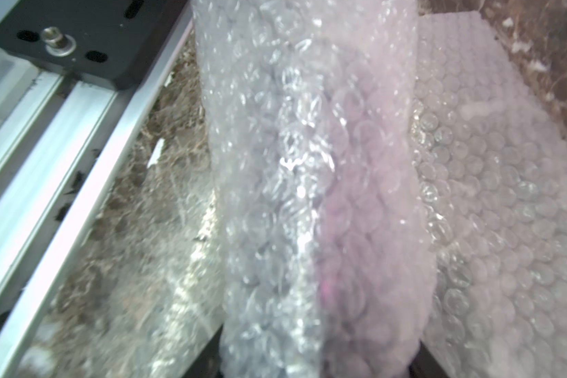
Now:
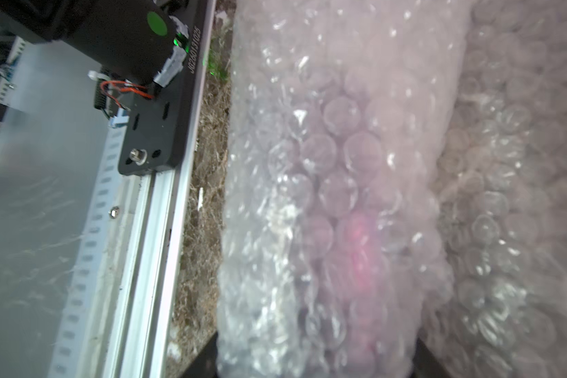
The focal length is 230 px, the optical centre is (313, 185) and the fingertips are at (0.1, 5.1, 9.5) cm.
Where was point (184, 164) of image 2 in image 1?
[139, 94]
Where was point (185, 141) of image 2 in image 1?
[151, 66]
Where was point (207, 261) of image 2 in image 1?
[146, 240]
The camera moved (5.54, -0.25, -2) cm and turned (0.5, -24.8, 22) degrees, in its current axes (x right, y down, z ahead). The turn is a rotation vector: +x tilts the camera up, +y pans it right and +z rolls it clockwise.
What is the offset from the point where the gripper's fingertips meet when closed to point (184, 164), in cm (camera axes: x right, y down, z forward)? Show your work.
In image 1: (139, 94)
Lens distortion: small
Without the rotation = (139, 94) rotated by (-0.5, 24.8, -22) degrees = (246, 155)
Parallax in x = 246 - 184 = 62 px
Pixels from centre = 246 - 313 = -67 px
Depth = (focal length * move right - pixels from centre * move ahead) / parallax = (230 * 5.54 - (-67) * (-2)) / 62 = (1274.2 - 134) / 62 = 1140.2 / 62 = 18.4 cm
Right of the camera = (x - centre x) * depth / focal length = (184 - 313) * 18.4 / 230 = -10.3 cm
Down from the camera = (y - centre y) * depth / focal length = (164 - 185) * 18.4 / 230 = -1.7 cm
From the fingertips = (right, down, depth) - fingertips = (-10.3, -1.7, 18.4) - (0.1, 5.1, 9.5) = (-10.4, -6.8, 8.9) cm
Between the fingers? no
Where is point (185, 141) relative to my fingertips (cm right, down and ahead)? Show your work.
In image 1: (151, 66)
Lens distortion: small
Without the rotation = (151, 66) rotated by (-0.5, 24.8, -22) degrees = (245, 130)
Parallax in x = 245 - 185 = 60 px
Pixels from centre = 245 - 313 = -68 px
Depth = (focal length * move right - pixels from centre * move ahead) / parallax = (230 * 5.54 - (-68) * (-2)) / 60 = (1274.2 - 136) / 60 = 1138.2 / 60 = 19.0 cm
Right of the camera ≈ -10.5 cm
Down from the camera ≈ -3.4 cm
From the fingertips = (right, down, depth) - fingertips = (-10.5, -3.4, 19.0) - (0.1, 5.1, 9.5) = (-10.6, -8.5, 9.5) cm
Between the fingers? no
